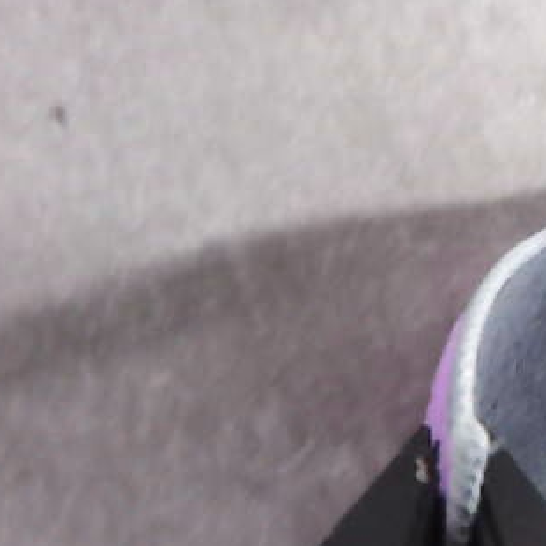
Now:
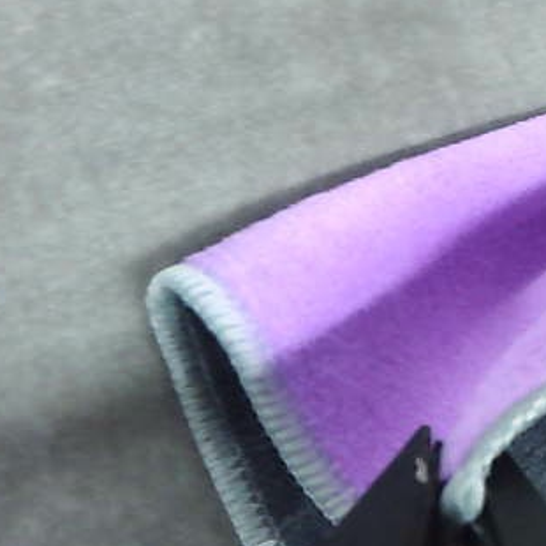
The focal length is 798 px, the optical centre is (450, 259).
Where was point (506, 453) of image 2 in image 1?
on the gripper
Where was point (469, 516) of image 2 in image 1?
on the gripper
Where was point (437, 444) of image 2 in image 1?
on the gripper
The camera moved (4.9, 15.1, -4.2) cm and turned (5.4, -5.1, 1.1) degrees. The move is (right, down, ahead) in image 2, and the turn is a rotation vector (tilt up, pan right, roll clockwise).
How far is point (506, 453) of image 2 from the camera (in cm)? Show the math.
Same point in image 1: it moves with the camera, so can't triangulate
Estimated depth ≈ 11.4 cm
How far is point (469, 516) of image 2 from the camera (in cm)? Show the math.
Same point in image 1: it moves with the camera, so can't triangulate
Estimated depth ≈ 10.0 cm
